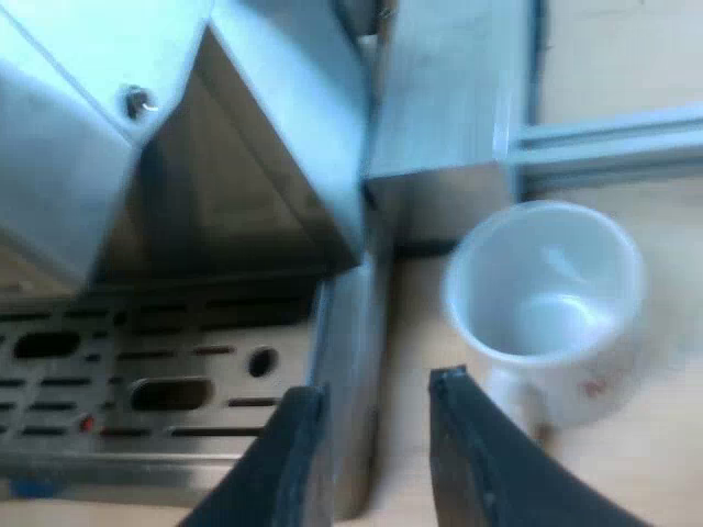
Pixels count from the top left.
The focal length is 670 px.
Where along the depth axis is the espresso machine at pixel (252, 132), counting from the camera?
The espresso machine at pixel (252, 132) sits about 0.299 metres away.
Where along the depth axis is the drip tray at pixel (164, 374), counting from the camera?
The drip tray at pixel (164, 374) sits about 0.394 metres away.
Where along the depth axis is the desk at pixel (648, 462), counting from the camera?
The desk at pixel (648, 462) sits about 0.332 metres away.
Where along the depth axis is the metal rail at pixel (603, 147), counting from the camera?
The metal rail at pixel (603, 147) sits about 0.390 metres away.
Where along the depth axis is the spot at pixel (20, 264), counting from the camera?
The spot at pixel (20, 264) sits about 0.180 metres away.
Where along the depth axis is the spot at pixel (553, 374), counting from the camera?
The spot at pixel (553, 374) sits about 0.285 metres away.
